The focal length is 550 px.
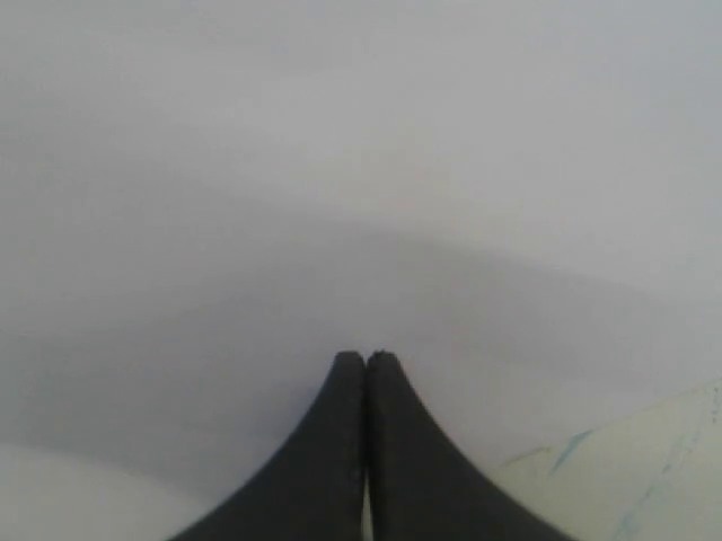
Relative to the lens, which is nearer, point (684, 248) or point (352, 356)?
point (352, 356)

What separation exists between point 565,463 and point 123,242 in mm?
124

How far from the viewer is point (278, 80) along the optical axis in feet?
0.507

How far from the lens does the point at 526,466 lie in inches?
5.36

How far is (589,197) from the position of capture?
0.492 ft

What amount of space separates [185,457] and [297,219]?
6.4cm

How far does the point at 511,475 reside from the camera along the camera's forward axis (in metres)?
0.136

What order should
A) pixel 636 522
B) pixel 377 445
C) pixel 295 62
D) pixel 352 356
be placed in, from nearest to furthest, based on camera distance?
pixel 377 445 → pixel 352 356 → pixel 636 522 → pixel 295 62

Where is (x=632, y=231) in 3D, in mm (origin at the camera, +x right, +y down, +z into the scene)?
(72, -4, 148)

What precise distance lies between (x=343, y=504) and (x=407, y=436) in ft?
0.065

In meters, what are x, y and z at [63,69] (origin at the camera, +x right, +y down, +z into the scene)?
(-0.081, -0.048, 0.154)

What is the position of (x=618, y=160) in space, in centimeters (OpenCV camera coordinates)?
(7.0, -2.3, 15.2)

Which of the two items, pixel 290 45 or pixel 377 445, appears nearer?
pixel 377 445

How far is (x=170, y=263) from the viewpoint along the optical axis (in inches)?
5.67

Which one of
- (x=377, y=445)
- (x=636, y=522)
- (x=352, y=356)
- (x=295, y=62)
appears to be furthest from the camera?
(x=295, y=62)

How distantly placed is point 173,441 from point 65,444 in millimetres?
25

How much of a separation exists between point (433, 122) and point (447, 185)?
0.018 meters

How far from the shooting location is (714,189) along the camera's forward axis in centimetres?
15.1

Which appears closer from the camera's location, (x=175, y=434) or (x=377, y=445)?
(x=377, y=445)

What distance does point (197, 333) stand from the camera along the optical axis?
0.141 metres

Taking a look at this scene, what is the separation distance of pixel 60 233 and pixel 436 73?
0.109m

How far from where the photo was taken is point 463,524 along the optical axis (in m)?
0.062

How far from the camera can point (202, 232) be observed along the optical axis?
0.146m
